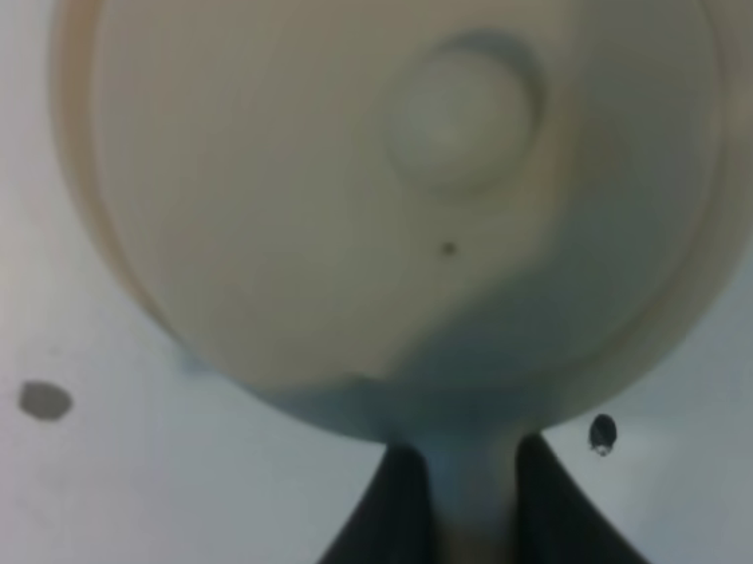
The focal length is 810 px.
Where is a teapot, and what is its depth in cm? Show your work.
Pixel: (402, 210)
Edges: (106, 262), (740, 262)
Apparent size = 740 - 106 = 634 px
Physical size ≈ 13.0 cm
Distance from the camera = focal length × physical size / apparent size = 810 × 13.0 / 634 = 16.6 cm
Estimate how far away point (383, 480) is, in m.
0.101
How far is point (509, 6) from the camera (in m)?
0.148
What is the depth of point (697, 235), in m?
0.172
